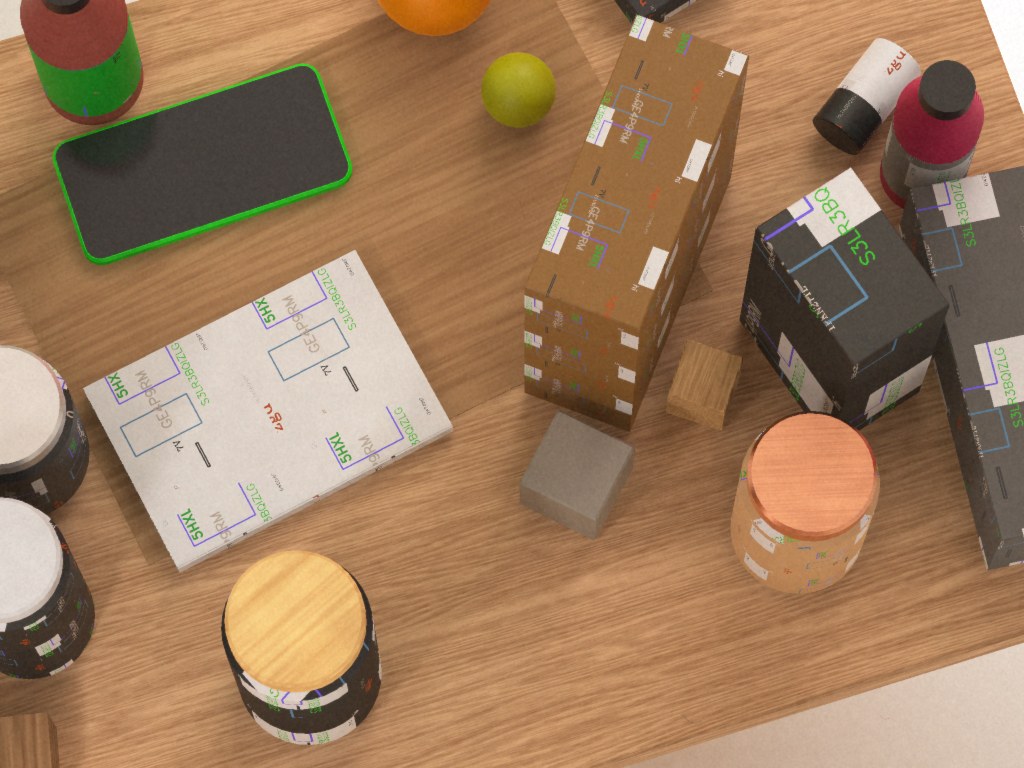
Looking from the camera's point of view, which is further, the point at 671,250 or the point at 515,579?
the point at 515,579

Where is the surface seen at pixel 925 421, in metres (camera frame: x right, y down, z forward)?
(0.233, 0.021, 2.172)

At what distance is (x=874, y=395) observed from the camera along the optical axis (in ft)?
6.916

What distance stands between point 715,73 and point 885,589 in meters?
0.321

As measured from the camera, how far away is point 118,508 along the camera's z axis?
2.160 meters

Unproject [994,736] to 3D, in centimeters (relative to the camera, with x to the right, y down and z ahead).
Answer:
(35.1, 25.6, 279.8)

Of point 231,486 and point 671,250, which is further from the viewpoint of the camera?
point 231,486

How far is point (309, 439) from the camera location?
2159 mm

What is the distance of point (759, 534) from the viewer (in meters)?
2.054

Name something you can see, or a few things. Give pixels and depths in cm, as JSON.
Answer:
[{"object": "ball", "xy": [518, 90], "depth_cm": 218.3}, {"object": "box", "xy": [841, 304], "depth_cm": 201.6}]

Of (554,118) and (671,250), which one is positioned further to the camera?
(554,118)

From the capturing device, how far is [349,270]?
218.7 cm

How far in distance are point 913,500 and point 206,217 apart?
432mm

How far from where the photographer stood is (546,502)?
2125mm

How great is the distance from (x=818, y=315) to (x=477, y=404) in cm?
24.5

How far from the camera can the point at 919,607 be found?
214.2 cm

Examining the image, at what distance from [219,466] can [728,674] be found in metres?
0.307

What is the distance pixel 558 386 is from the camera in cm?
213.7
